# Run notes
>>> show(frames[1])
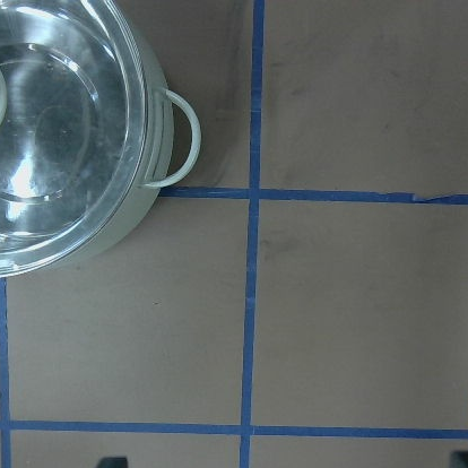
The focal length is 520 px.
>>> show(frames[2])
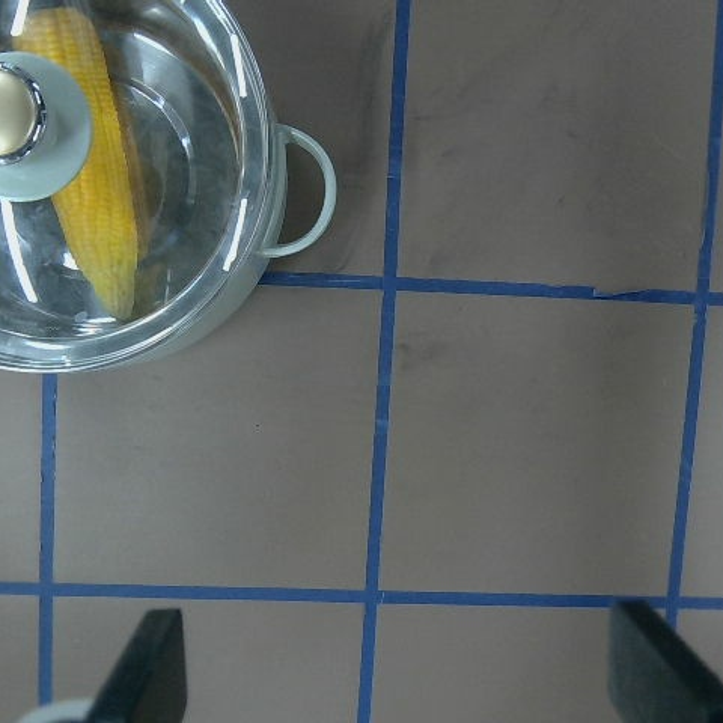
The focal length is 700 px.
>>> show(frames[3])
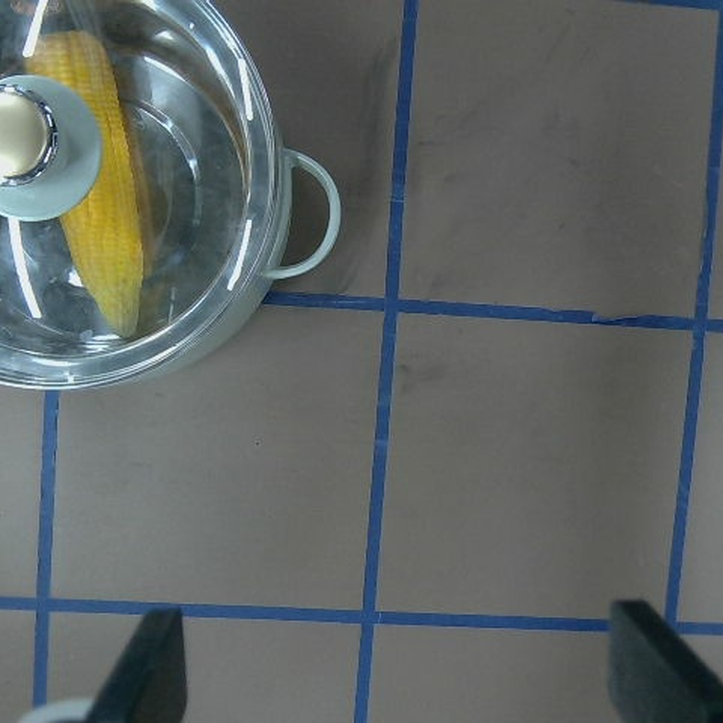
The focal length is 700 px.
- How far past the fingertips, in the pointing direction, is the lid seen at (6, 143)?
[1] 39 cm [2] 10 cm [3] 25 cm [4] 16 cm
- [4] 16 cm
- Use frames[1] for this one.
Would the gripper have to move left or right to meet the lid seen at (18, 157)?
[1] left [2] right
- [1] left
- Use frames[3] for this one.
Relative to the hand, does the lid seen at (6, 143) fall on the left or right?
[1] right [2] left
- [2] left
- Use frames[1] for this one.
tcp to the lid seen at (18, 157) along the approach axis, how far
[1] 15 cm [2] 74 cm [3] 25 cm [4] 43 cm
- [3] 25 cm
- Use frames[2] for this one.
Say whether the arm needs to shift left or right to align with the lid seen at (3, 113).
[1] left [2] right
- [1] left
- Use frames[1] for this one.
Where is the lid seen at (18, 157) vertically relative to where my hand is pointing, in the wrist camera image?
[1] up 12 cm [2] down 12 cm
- [1] up 12 cm
